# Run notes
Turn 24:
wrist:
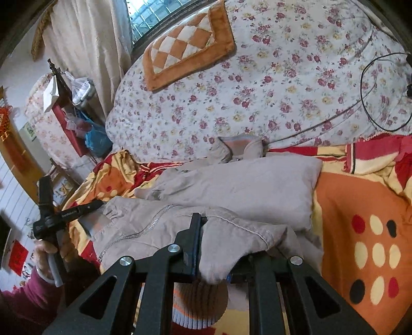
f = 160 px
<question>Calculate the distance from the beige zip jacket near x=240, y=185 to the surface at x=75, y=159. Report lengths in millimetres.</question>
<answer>Approximately 1698 millimetres.</answer>
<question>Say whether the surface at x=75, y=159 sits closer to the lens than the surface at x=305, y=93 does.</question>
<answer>Nope.</answer>
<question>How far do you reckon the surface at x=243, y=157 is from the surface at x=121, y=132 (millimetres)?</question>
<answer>Approximately 725 millimetres.</answer>
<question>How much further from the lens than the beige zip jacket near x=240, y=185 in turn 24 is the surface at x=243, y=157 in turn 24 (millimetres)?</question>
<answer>Approximately 97 millimetres.</answer>
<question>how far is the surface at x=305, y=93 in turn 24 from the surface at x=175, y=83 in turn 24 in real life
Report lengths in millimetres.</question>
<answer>Approximately 436 millimetres.</answer>
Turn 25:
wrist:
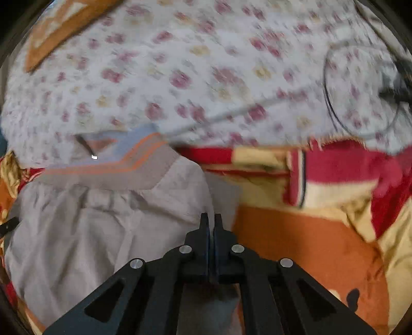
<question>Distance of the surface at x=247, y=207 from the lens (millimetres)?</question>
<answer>Approximately 181 millimetres.</answer>
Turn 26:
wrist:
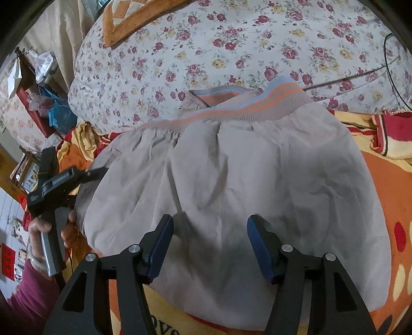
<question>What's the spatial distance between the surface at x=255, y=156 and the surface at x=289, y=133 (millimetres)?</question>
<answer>Approximately 53 millimetres.</answer>
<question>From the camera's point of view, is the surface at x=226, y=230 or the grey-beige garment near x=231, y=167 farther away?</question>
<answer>The grey-beige garment near x=231, y=167.</answer>
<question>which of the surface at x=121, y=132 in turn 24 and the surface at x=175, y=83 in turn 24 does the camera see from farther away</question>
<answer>The surface at x=121, y=132 in turn 24.</answer>
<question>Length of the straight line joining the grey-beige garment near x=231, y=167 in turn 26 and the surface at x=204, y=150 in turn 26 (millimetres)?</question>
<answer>Approximately 33 millimetres.</answer>
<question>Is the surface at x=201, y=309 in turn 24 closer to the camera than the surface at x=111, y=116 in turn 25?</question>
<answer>Yep.</answer>
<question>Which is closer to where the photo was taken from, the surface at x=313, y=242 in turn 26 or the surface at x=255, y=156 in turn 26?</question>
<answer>The surface at x=313, y=242 in turn 26.</answer>
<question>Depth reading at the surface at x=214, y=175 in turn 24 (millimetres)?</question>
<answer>Approximately 359 millimetres.</answer>
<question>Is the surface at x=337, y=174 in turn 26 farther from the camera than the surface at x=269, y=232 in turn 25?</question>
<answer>Nope.</answer>
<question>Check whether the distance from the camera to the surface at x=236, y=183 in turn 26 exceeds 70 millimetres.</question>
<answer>Yep.</answer>
